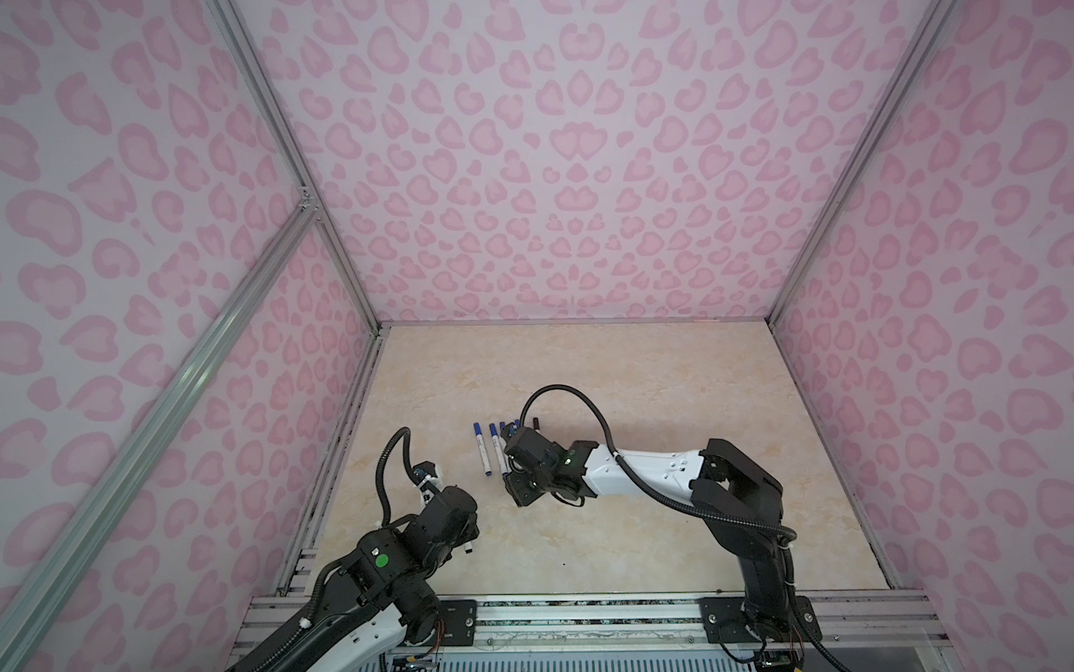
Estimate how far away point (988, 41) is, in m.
0.65
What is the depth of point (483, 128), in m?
0.87
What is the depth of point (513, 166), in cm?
92.6
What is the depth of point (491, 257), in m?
1.10
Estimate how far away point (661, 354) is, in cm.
115.6
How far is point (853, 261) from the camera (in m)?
0.95
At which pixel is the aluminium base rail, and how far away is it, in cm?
(637, 628), 74.5 cm
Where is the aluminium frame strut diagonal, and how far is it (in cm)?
(306, 214), 90.1 cm
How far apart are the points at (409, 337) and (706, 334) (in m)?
0.86
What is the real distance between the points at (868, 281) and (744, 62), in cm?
52.1
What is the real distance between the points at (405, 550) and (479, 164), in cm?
77.3
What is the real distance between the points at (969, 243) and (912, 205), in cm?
14.8
